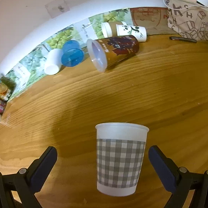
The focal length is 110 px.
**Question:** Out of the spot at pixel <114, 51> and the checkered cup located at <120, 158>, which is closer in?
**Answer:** The checkered cup located at <120, 158> is closer.

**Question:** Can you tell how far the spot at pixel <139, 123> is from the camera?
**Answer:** 177 mm.

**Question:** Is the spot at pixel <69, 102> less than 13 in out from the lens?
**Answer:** yes

